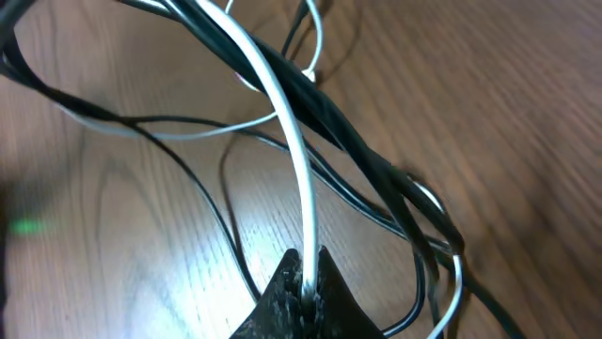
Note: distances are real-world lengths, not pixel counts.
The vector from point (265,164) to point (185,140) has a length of 8.5 cm.
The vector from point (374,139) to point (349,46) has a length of 8.3 cm.
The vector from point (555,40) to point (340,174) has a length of 16.7 cm.
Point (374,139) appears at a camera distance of 22.2 cm.
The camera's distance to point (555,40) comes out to 20.0 cm.
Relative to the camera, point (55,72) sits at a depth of 36.3 cm.
